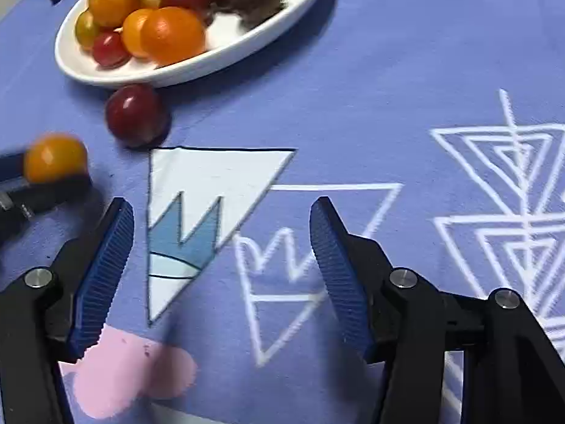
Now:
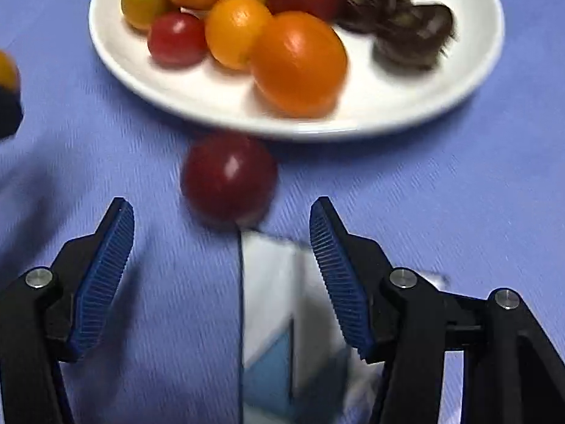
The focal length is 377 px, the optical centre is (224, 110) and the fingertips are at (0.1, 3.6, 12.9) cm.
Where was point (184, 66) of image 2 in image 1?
[119, 63]
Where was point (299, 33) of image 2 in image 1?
[164, 19]
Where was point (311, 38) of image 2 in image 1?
[172, 19]
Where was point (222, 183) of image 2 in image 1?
[123, 113]
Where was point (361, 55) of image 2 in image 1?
[234, 26]
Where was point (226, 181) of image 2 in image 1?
[124, 111]
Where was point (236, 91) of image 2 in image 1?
[149, 68]
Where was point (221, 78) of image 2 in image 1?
[141, 65]
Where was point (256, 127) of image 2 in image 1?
[144, 78]
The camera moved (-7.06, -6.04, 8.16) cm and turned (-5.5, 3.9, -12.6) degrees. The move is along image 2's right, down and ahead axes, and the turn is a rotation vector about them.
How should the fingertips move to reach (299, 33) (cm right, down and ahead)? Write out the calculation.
Same point in image 1: (164, 19)
Lens distortion: small
Without the rotation = (164, 19) rotated by (5.5, -3.9, 12.6) degrees = (162, -36)
Parallax in x = 162 - 299 = -137 px
Pixels from centre = 162 - 224 = -62 px
Depth = (focal length * move right - pixels from centre * move ahead) / parallax = (377 * (-7.06) - (-62) * 8.16) / (-137) = (-2661.62 - (-505.92)) / (-137) = -2155.7 / (-137) = 15.7 cm
Right of the camera = (x - centre x) * depth / focal length = (299 - 224) * 15.7 / 377 = 3.1 cm
Down from the camera = (y - centre y) * depth / focal length = (33 - 110) * 15.7 / 377 = -3.2 cm
From the fingertips = (right, down, depth) - fingertips = (3.1, -3.2, 15.7) - (0.1, 3.6, 12.9) = (3.0, -6.8, 2.8) cm
If I closed now, would that point be between the fingertips? no
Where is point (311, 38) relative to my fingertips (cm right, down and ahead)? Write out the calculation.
Same point in image 1: (172, 19)
Lens distortion: small
Without the rotation = (172, 19) rotated by (5.5, -3.9, 12.6) degrees = (170, -34)
Parallax in x = 170 - 311 = -141 px
Pixels from centre = 170 - 224 = -54 px
Depth = (focal length * move right - pixels from centre * move ahead) / parallax = (377 * (-7.06) - (-54) * 8.16) / (-141) = (-2661.62 - (-440.64)) / (-141) = -2220.98 / (-141) = 15.8 cm
Right of the camera ≈ 3.8 cm
Down from the camera ≈ -3.1 cm
From the fingertips = (right, down, depth) - fingertips = (3.8, -3.1, 15.8) - (0.1, 3.6, 12.9) = (3.7, -6.7, 2.9) cm
If I closed now, would that point be between the fingertips? no
